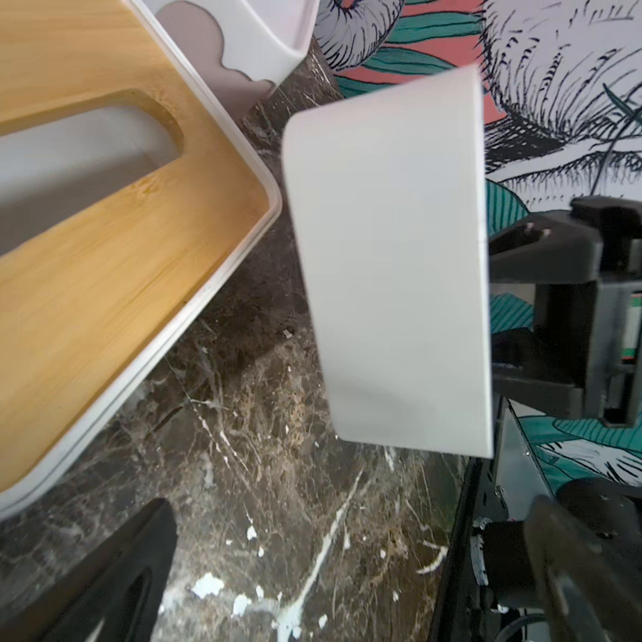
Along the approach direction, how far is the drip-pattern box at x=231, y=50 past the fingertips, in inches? 6.9 in.
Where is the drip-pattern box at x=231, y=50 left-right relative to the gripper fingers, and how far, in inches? 2.5 in left.
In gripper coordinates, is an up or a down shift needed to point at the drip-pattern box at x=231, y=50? Up.
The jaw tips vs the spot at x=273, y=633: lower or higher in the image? Higher.
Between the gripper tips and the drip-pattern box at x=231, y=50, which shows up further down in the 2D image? The gripper tips.
